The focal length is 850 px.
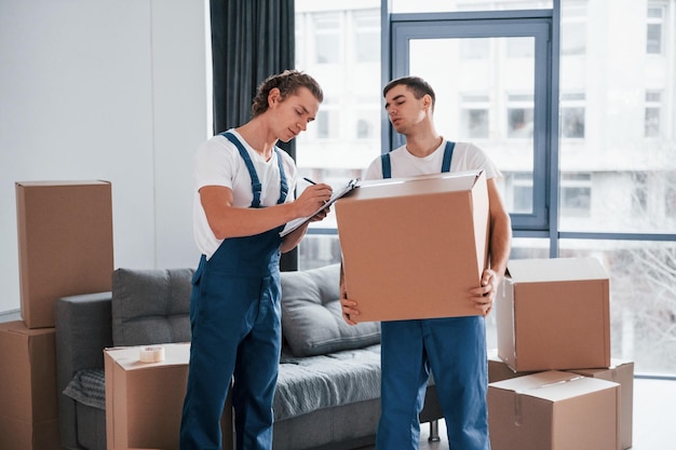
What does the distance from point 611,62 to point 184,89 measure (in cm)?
243

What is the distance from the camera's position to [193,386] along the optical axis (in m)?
2.40

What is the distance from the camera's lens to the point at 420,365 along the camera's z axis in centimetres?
241

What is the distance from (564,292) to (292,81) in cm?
153

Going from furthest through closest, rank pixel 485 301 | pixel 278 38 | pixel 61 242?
pixel 278 38 > pixel 61 242 > pixel 485 301

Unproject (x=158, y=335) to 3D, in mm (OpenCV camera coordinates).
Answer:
(-750, 460, 3527)

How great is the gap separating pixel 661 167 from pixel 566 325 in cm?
181

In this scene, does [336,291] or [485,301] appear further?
[336,291]

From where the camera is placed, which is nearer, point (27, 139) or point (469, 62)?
point (27, 139)

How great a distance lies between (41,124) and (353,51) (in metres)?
1.95

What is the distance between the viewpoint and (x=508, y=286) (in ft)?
11.3

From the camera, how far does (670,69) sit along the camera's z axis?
4.74 m

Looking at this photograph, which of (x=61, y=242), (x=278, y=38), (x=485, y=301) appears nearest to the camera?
(x=485, y=301)

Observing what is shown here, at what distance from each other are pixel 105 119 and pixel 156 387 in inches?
84.3

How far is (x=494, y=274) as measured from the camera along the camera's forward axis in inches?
90.0

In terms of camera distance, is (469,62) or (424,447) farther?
(469,62)

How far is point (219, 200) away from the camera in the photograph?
2.30 meters

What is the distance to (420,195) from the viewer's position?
2.12 metres

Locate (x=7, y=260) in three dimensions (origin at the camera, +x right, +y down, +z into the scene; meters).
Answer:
(-1.44, 0.15, 3.67)

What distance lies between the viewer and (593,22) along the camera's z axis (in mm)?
4777

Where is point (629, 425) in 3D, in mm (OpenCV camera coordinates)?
(1227, 847, 3564)

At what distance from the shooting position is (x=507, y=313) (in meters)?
3.48

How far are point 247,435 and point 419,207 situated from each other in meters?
0.89
